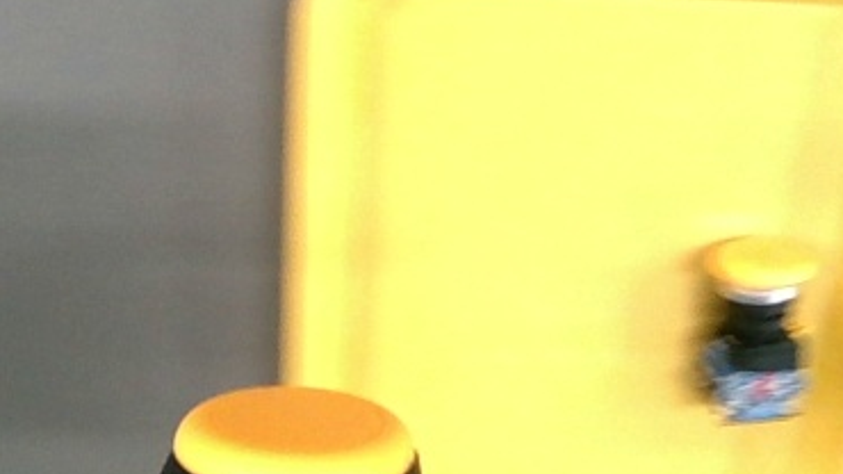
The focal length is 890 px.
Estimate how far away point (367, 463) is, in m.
0.135
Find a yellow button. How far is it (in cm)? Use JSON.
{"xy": [288, 450], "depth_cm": 13.7}
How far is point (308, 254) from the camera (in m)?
0.366
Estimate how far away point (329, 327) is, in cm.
38.3
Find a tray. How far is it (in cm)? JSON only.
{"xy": [536, 112], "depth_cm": 37.3}
